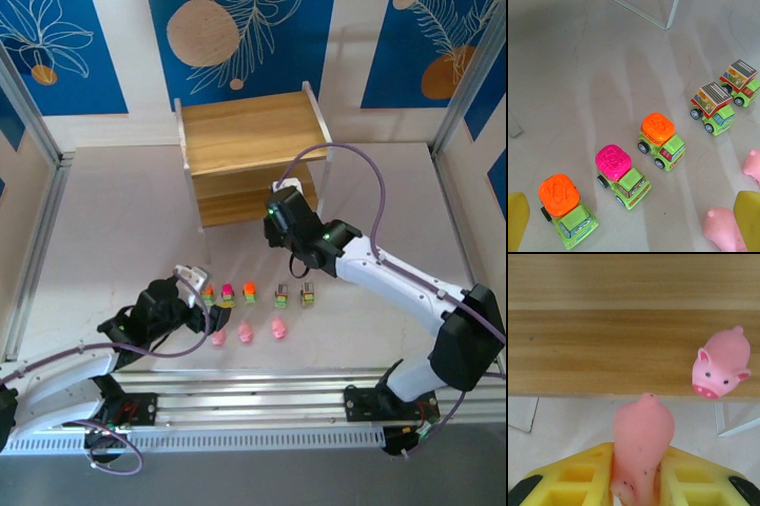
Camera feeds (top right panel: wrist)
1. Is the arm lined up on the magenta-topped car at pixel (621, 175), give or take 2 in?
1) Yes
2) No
1
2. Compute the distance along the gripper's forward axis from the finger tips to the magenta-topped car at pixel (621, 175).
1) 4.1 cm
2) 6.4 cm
2
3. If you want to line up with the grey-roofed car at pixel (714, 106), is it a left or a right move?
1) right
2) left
1
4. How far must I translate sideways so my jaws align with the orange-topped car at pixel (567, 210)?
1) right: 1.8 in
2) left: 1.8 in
2
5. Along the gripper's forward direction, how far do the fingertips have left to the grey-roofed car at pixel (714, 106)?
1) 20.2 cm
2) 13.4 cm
2
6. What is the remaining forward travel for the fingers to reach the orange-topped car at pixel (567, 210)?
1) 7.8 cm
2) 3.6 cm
2
